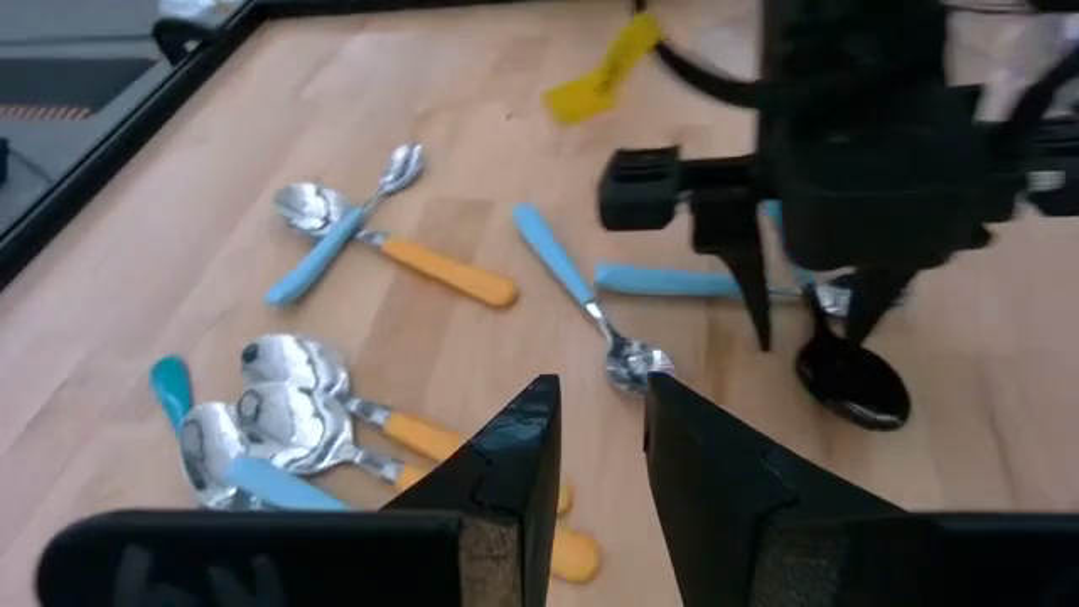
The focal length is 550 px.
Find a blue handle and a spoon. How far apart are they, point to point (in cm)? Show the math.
Blue handle: at (287, 292), depth ≈ 33.2 cm
Spoon: at (634, 359), depth ≈ 26.7 cm
Gap in the image plane ≈ 20.4 cm
Depth gap = 33.2 - 26.7 = 6.5 cm
Total distance = √(gap in the image plane² + depth gap²) = √(20.4² + 6.5²) = 21.4 cm
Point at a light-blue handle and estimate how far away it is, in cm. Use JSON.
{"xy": [533, 228], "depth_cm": 33.6}
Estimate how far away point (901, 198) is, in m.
0.147
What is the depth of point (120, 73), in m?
2.562
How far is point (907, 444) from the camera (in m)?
0.235
